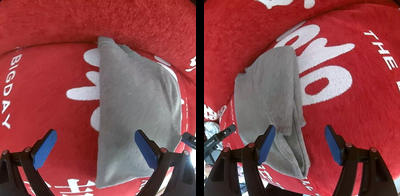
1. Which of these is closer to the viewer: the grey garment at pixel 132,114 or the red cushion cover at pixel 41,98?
The grey garment
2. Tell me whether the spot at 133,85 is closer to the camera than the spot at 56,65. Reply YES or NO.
YES
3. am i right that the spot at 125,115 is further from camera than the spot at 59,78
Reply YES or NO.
NO
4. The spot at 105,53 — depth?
~0.157 m
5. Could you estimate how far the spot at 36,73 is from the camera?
~0.166 m
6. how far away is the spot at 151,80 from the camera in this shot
~0.163 m
